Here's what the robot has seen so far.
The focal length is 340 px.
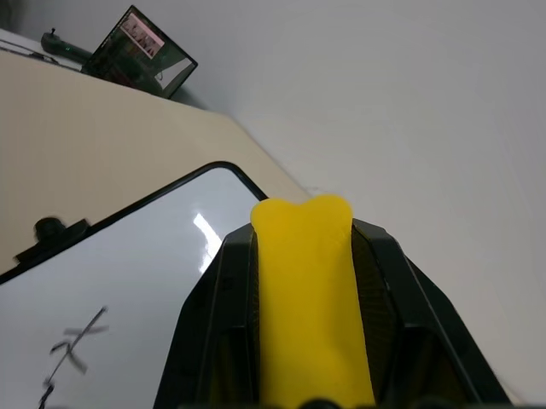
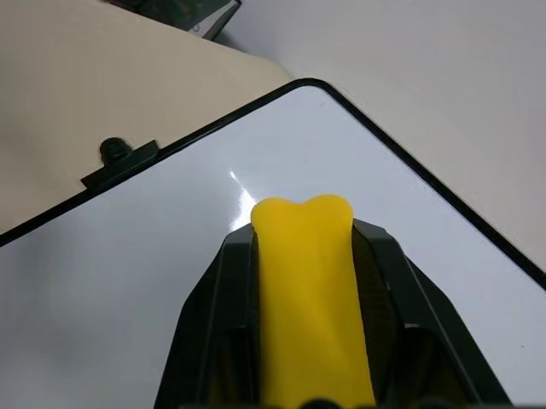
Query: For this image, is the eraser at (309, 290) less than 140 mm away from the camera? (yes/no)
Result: Yes.
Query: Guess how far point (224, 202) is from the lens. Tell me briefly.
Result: About 127 mm from the camera.
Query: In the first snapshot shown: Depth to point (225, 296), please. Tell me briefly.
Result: Close to 66 mm.
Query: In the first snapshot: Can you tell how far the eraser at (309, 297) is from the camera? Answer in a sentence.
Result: That's 84 mm.
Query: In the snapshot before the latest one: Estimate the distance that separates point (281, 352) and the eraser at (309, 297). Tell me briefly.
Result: Best guess: 14 mm.
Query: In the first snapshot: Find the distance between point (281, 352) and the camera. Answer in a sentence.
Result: It's about 79 mm away.
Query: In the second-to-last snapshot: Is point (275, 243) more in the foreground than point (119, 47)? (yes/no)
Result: Yes.
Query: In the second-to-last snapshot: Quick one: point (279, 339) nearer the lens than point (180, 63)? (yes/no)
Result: Yes.
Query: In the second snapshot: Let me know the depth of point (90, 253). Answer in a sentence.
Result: I'd estimate 119 mm.
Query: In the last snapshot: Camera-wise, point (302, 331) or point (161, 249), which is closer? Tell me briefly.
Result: Point (302, 331).
